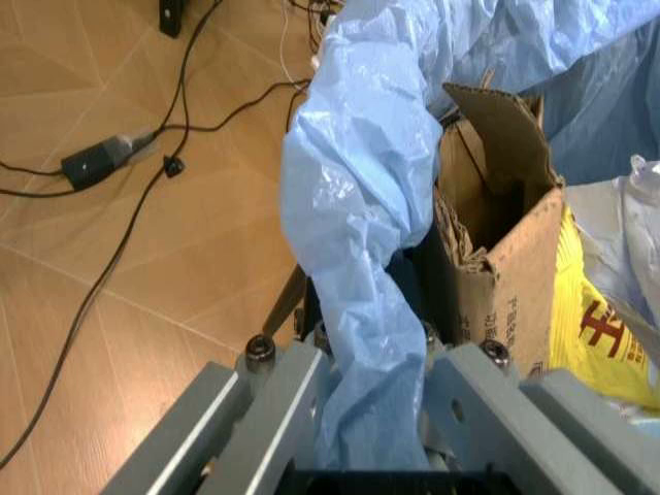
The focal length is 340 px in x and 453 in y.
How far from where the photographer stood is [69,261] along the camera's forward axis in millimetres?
691

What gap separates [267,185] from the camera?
949 millimetres

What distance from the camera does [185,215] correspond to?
2.716 ft

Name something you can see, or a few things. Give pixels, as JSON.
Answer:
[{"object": "trash bin", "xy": [360, 268]}]

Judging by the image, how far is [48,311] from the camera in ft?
2.12

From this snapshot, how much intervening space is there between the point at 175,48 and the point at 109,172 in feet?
1.33

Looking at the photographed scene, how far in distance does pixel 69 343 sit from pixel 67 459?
158 millimetres

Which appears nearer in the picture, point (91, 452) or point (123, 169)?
point (91, 452)

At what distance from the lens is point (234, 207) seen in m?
0.89

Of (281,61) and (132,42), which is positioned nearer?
(132,42)

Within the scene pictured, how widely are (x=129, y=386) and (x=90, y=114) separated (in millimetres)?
533

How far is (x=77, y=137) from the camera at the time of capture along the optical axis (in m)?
0.80

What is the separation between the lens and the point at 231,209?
88.5 centimetres

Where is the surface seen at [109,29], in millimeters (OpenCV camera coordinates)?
(-633, -479, 956)

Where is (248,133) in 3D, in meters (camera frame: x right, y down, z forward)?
(-0.242, -0.263, 1.004)

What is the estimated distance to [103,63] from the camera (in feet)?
2.97

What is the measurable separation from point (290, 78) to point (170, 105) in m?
0.41

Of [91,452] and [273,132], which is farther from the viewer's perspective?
[273,132]
